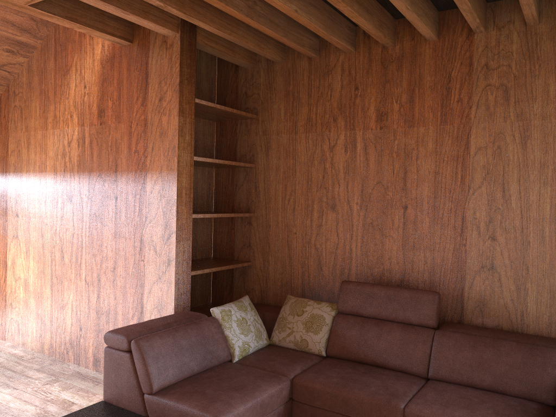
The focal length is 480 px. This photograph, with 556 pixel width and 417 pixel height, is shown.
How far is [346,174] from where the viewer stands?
3.33 meters

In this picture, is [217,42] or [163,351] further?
[217,42]

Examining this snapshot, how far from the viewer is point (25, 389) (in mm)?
3120

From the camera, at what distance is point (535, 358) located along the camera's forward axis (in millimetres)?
2440

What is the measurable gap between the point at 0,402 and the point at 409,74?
10.6ft

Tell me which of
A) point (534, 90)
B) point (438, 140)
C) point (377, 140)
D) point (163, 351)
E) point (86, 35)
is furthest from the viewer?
point (86, 35)

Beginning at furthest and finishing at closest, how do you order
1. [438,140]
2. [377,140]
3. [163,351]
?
[377,140], [438,140], [163,351]

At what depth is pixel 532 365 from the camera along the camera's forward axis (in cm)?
243

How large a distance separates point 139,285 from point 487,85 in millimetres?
2526

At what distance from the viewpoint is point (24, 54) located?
3.83m

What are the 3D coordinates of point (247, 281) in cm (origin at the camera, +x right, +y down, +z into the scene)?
(-30, 55, 378)

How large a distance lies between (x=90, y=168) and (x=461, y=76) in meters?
2.59

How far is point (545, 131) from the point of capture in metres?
2.68

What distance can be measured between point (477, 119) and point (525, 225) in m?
0.68

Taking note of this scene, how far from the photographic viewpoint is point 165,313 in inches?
121

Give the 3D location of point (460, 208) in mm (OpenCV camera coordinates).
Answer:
(1063, -15, 2926)

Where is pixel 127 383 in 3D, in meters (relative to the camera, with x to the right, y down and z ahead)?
(-0.80, 0.87, 2.44)

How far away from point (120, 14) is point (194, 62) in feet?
1.80

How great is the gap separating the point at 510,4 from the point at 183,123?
2.07m

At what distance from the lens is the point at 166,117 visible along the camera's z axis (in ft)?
10.1

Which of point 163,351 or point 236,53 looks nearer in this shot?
point 163,351

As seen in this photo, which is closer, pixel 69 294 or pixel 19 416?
pixel 19 416

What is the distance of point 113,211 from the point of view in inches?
132
